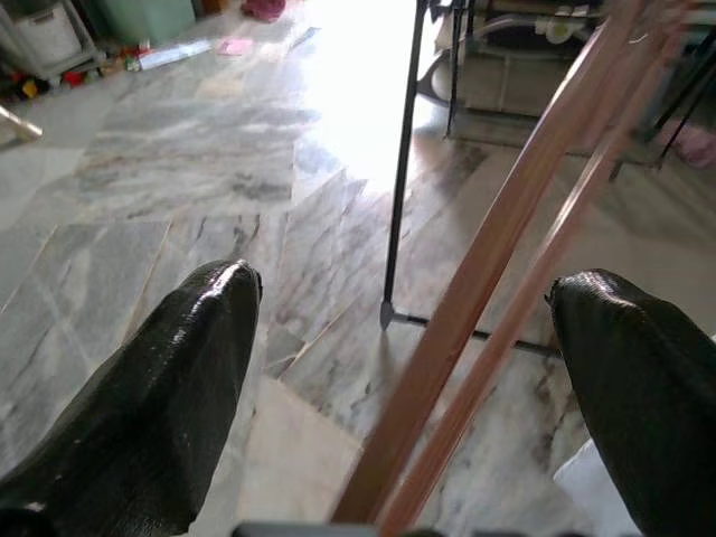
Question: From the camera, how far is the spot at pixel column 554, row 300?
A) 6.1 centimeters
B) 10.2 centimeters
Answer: B

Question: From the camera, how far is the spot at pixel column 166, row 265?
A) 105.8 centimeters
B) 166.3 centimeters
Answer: A

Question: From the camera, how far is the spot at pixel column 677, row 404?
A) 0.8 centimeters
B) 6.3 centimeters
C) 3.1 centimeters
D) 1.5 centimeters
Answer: B

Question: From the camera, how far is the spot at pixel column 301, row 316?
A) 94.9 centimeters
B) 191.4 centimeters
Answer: A

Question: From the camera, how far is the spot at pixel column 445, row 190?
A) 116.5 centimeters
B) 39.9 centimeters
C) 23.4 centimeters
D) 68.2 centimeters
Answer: A

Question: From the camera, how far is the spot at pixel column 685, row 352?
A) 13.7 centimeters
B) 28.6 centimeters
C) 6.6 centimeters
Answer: C

